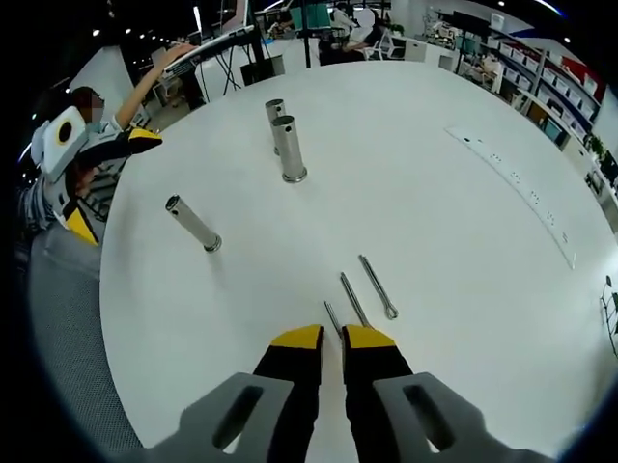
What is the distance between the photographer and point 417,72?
44.2 centimetres

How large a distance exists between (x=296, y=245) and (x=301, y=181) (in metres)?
0.072

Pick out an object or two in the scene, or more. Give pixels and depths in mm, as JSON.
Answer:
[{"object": "cotter pins", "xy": [374, 285], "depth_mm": 145}]

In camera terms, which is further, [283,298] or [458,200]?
[458,200]

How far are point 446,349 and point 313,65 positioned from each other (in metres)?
2.150

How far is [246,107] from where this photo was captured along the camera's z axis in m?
0.322

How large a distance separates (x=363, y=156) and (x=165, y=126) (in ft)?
11.911

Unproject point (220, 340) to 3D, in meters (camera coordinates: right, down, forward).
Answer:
(-0.078, 0.081, 0.129)

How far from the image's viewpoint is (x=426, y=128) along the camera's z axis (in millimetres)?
248

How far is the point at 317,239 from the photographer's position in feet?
0.549

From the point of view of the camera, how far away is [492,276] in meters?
0.135

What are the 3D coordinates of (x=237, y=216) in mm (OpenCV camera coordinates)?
(-82, -18, 186)

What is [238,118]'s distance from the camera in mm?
299

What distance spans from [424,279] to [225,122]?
380mm

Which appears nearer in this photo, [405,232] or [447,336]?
[447,336]

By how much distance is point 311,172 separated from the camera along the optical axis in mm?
208

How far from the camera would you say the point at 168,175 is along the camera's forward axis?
0.240 m

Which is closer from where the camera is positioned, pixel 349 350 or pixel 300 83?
pixel 349 350
